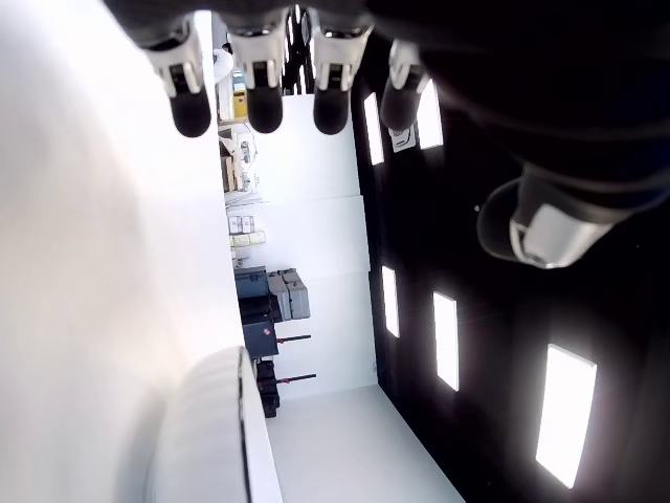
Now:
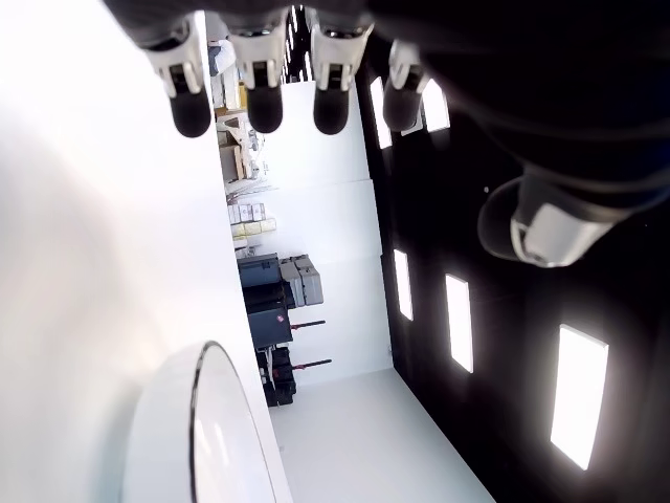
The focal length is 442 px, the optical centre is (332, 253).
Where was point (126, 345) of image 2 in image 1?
[147, 349]
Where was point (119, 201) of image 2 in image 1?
[142, 197]
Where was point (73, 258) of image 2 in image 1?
[101, 251]
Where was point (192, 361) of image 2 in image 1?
[231, 368]
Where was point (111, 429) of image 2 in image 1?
[135, 440]
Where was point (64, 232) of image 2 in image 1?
[93, 221]
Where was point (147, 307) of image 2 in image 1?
[164, 311]
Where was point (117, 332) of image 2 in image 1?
[140, 335]
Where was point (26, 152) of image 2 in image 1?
[60, 127]
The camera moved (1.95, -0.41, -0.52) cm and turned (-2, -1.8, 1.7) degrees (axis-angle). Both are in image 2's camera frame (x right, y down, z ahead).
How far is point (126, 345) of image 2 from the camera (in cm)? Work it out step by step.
Same point in image 1: (147, 349)
Lens distortion: too large to triangulate
Depth by eye ≈ 15.8 cm
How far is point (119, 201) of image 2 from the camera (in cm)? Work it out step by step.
Same point in image 1: (142, 197)
Lens distortion: too large to triangulate
Depth by eye ≈ 17.6 cm
